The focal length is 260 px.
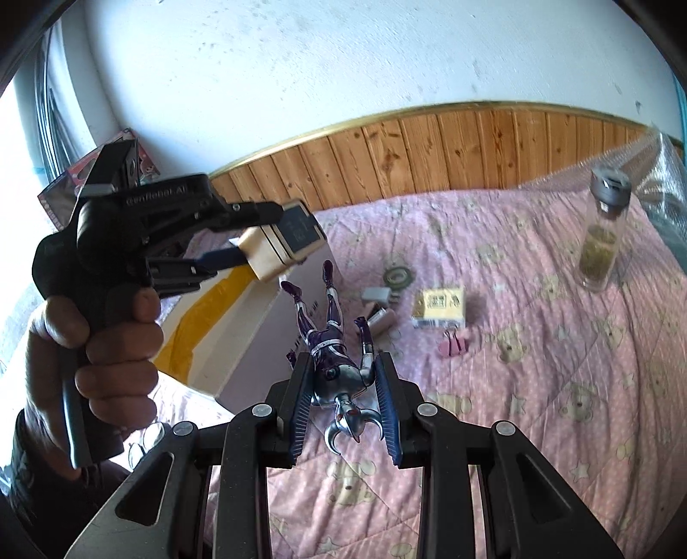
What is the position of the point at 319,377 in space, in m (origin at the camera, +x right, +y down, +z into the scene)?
(-0.011, 0.040, 0.118)

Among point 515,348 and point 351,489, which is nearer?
point 351,489

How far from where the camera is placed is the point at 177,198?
4.40 inches

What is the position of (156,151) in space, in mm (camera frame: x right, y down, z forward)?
(-722, -538, 720)

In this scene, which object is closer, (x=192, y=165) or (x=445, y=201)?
(x=445, y=201)

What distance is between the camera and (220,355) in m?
0.450

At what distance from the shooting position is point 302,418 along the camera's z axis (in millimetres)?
84

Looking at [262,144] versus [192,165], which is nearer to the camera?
[262,144]

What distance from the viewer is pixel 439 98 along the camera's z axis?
451 mm

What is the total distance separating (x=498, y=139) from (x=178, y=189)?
0.647 meters

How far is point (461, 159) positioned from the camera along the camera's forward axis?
0.537m

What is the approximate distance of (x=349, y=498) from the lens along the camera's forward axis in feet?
0.727

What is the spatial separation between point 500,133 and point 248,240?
23.68 inches

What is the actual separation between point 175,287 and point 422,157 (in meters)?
0.599

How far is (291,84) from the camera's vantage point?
1.653 feet

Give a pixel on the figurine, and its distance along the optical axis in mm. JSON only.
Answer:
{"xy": [333, 357], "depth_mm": 124}

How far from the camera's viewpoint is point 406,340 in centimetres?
35.4

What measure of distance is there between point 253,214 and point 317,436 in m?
0.264
